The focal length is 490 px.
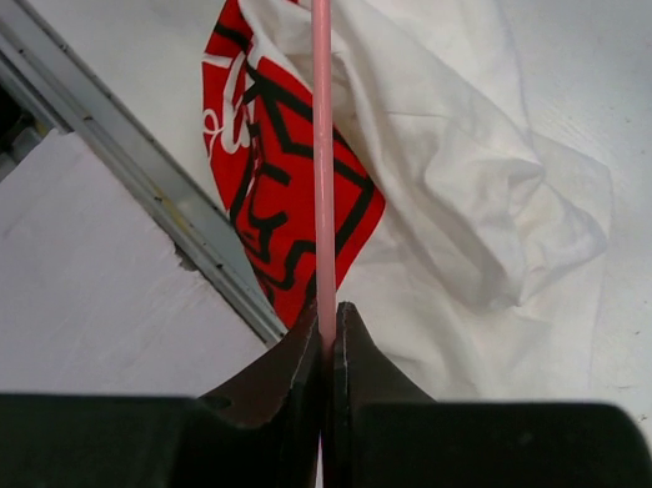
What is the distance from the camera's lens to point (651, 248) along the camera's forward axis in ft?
1.015

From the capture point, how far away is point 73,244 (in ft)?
1.290

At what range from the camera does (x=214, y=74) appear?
313mm

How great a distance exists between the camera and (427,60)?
0.246m

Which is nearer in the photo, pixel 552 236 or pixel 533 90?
pixel 552 236

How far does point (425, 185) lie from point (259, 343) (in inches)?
6.99

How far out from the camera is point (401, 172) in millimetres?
257

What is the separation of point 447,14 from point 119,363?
1.081ft

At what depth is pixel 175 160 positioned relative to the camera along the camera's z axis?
38.6 cm

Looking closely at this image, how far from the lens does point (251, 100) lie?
0.930 ft

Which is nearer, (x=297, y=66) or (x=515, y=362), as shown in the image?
(x=297, y=66)

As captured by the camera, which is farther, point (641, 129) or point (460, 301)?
point (641, 129)

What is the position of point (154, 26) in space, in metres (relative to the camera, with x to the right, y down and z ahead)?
(-0.140, -0.177, 0.409)

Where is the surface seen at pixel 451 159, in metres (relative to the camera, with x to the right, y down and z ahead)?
(0.062, -0.042, 0.237)

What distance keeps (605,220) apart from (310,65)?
201 millimetres

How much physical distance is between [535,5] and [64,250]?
0.402 metres

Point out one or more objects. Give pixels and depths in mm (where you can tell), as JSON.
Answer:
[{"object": "hanger", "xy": [321, 137]}, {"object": "t-shirt", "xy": [454, 137], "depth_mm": 239}]

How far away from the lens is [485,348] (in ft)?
0.923
